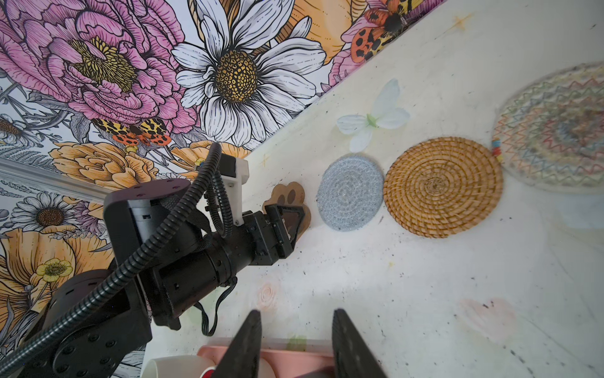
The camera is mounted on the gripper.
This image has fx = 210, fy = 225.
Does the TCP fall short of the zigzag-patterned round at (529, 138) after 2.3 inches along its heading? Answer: Yes.
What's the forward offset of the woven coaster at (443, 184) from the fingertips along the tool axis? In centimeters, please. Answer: I'd say 14.4 centimeters.
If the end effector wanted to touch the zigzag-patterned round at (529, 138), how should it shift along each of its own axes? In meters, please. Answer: Shift 0.213 meters to the right, 0.049 meters up and 0.130 meters forward.
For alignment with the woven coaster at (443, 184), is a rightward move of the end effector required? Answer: Yes.
